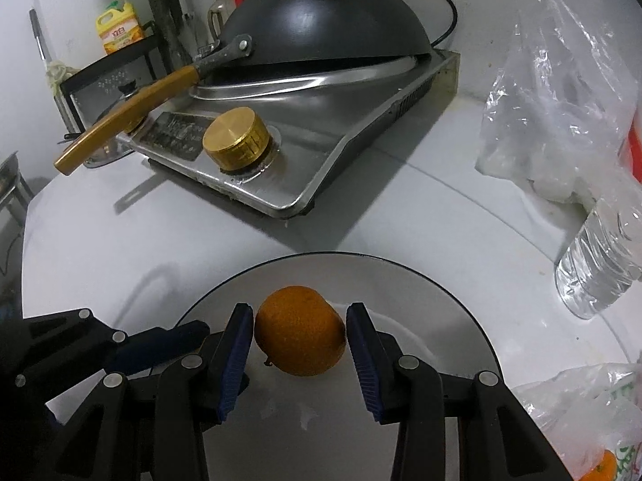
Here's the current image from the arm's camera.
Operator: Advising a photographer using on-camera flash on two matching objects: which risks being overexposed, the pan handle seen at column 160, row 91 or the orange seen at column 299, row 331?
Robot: the orange
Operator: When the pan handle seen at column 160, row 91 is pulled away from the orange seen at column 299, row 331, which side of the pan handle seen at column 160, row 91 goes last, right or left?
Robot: right
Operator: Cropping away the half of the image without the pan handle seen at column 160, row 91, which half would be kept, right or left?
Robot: left
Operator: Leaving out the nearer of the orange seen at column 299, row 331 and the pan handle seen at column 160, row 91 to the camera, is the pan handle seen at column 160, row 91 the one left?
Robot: yes
